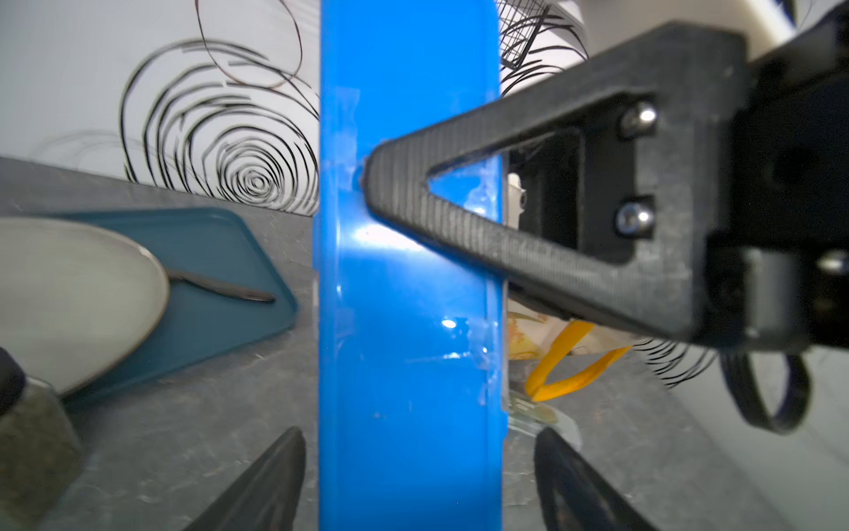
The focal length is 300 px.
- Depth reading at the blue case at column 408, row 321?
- 0.076 metres
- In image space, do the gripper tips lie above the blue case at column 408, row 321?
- no
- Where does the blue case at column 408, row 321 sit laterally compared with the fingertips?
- 0.004 metres left
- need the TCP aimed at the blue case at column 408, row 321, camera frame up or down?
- up
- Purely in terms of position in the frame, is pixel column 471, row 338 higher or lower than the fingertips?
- higher
